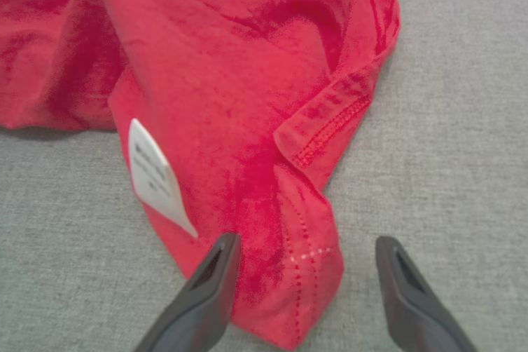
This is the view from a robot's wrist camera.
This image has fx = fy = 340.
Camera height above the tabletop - 4 inches.
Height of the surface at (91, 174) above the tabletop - 0 inches.
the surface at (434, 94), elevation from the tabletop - 0 inches.
